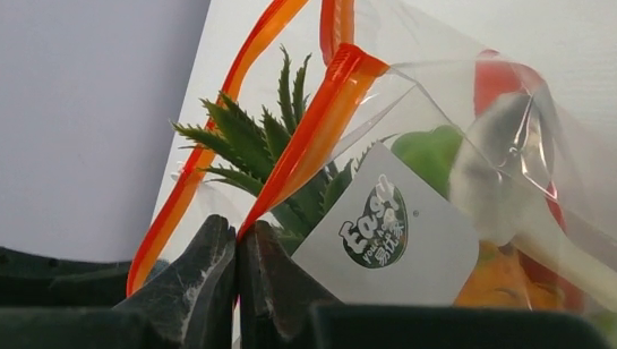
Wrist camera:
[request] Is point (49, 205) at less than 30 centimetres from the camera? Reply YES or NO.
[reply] NO
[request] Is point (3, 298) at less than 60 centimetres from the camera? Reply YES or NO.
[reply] YES
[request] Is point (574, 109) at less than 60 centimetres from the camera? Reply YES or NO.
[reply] YES
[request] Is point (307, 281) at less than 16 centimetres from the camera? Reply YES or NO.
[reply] YES
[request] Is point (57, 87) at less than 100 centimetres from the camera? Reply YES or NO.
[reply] YES
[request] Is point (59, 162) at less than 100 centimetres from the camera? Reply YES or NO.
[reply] YES
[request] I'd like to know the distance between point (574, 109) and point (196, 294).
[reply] I get 30.2 centimetres.
